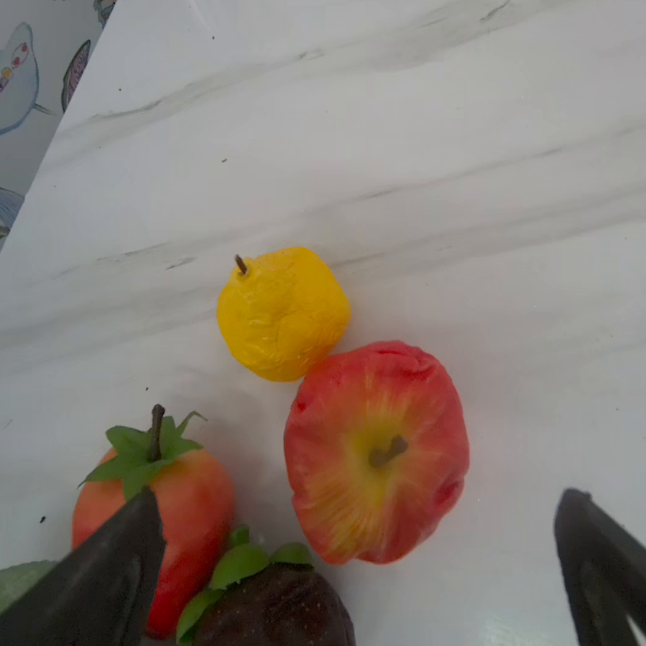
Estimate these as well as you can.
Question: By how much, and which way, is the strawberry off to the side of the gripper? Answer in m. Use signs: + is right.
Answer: -0.064

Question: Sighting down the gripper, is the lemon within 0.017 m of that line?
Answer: No

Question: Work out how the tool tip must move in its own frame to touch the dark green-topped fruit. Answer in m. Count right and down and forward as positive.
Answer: (-0.029, 0.067, 0.014)

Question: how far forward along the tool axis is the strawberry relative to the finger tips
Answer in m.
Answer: 0.043

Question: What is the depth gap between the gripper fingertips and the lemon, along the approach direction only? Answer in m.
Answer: 0.076

